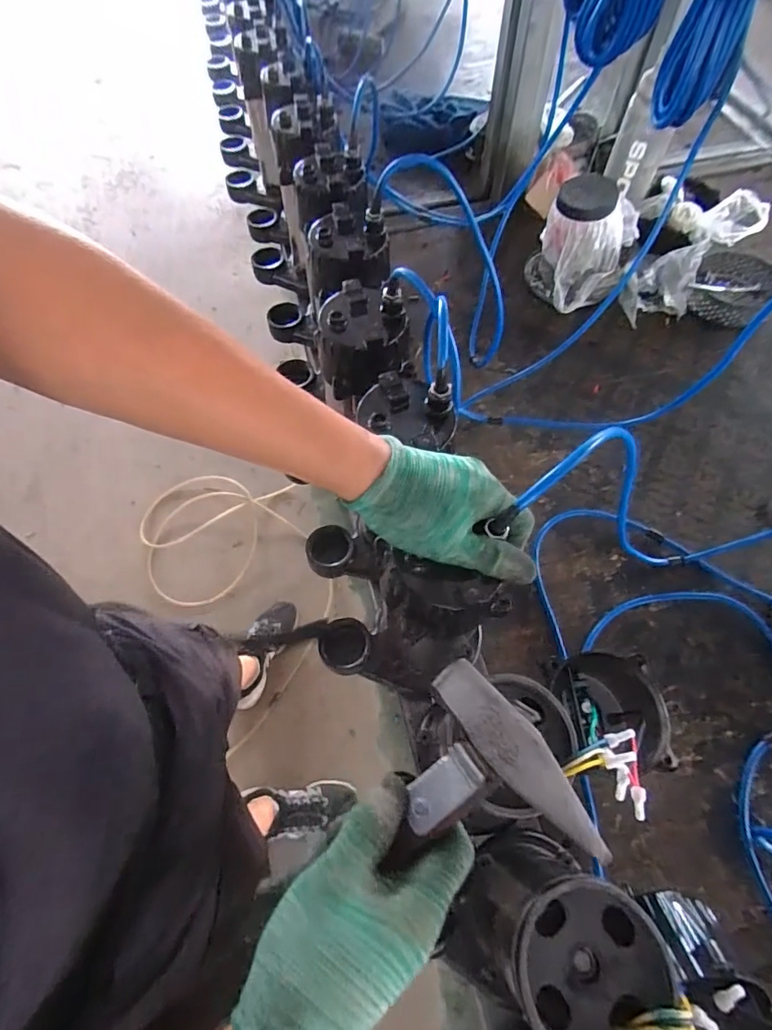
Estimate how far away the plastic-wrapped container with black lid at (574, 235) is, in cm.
76.5
